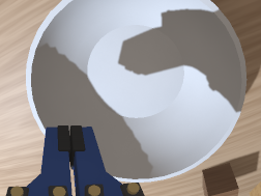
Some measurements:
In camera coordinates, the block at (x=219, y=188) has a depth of 159 millimetres.
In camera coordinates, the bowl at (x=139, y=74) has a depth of 142 millimetres.
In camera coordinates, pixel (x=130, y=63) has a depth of 139 millimetres.
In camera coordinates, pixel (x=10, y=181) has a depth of 198 millimetres.
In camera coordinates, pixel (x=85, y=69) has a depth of 140 millimetres.
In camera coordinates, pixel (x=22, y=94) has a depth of 153 millimetres.
